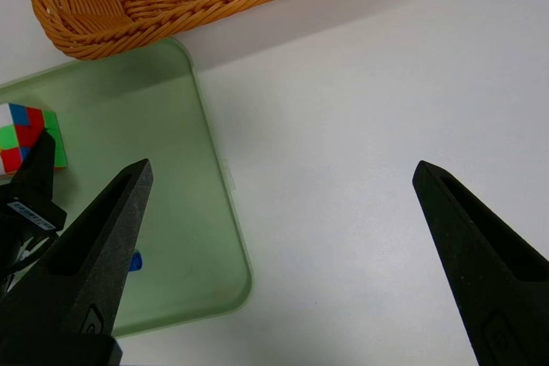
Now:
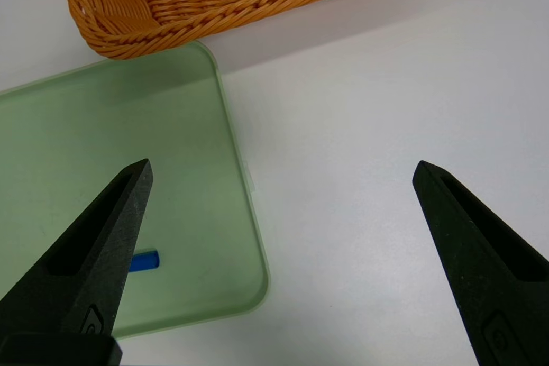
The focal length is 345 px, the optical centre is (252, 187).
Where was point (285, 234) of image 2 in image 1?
[268, 232]
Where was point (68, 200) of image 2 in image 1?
hidden
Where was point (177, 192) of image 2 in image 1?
[158, 193]
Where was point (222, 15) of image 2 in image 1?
[191, 11]
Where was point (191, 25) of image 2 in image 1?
[159, 23]
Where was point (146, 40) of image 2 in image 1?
[114, 39]
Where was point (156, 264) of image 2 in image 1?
[138, 266]
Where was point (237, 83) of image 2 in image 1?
[215, 80]
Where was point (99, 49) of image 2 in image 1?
[66, 50]
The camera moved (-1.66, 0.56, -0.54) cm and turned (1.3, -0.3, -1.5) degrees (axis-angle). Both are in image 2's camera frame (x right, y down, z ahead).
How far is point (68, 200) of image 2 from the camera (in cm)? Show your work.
Same point in image 1: hidden, so can't triangulate
Depth by eye: about 35.1 cm
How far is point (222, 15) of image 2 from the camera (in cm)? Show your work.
Same point in image 1: (191, 11)
Lens distortion: small
Without the rotation = (191, 11) rotated by (-1.3, 0.3, 1.5) degrees = (198, 19)
Shift in x = 198 - 222 = -24 px
Pixels from centre = 198 - 252 = -54 px
Depth = (focal length * move right - pixels from centre * move ahead) / shift = (345 * (-1.66) - (-54) * (-0.54)) / (-24) = (-572.7 - 29.16) / (-24) = -601.86 / (-24) = 25.1 cm
